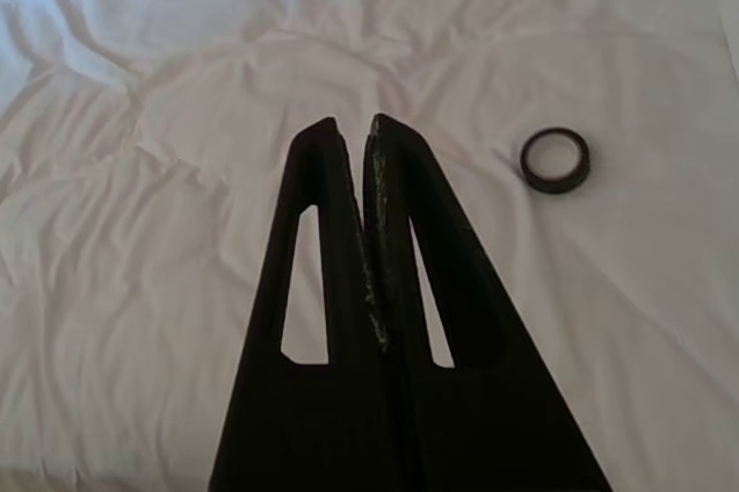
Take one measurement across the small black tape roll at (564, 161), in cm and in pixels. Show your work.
Physical span ≈ 5.5 cm
Endpoints: (520, 161), (589, 161)
Span in pixels = 589 - 520 = 69 px
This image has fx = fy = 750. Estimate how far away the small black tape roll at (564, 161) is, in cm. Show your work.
Distance = focal length × physical span / span in pixels = 750 × 5.5 / 69 = 59.8 cm
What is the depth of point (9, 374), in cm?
68.7
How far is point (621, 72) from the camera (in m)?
0.652
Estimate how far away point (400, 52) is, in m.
0.749
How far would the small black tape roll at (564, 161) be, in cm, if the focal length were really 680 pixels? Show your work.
Distance = focal length × physical span / span in pixels = 680 × 5.5 / 69 = 54.2 cm
